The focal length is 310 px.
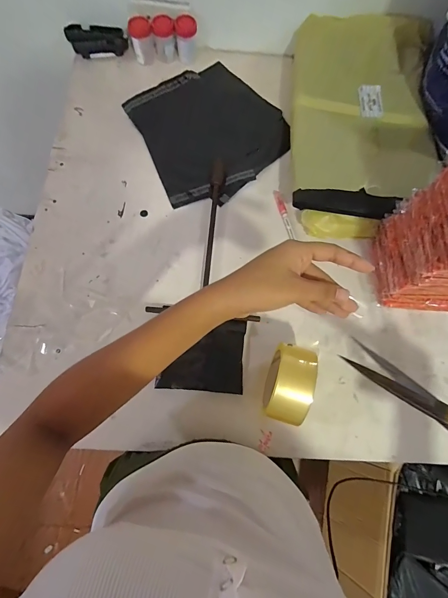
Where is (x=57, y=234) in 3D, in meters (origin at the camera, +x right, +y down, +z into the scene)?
(-0.287, -0.110, 0.541)

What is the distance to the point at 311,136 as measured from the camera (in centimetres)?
55.4

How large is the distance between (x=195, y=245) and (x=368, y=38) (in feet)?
1.679

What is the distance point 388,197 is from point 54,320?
0.571 meters

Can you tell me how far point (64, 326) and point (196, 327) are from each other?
31.2 cm

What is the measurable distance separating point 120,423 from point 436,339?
520mm

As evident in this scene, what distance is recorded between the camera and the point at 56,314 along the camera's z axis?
50.6 centimetres

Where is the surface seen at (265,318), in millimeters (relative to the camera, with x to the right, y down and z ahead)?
(69, 33, 519)

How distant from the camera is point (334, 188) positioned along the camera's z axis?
527 mm

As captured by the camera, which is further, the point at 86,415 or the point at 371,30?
the point at 371,30

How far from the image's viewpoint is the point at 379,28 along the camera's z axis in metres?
0.589

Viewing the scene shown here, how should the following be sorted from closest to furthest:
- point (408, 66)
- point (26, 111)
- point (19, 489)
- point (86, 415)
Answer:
point (19, 489) < point (86, 415) < point (408, 66) < point (26, 111)

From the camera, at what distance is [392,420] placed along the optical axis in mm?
481

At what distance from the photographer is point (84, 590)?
6.59 inches

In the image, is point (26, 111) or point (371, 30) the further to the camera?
point (26, 111)

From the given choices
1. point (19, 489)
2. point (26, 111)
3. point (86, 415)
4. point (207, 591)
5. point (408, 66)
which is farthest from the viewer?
point (26, 111)

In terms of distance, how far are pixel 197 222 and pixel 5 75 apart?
1191mm

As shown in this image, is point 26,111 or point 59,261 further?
point 26,111

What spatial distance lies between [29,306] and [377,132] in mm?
661

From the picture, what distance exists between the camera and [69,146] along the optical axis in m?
0.604

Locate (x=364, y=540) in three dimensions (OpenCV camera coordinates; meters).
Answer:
(0.362, 0.621, 0.811)

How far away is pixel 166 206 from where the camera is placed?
571 millimetres

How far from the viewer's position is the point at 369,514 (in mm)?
826
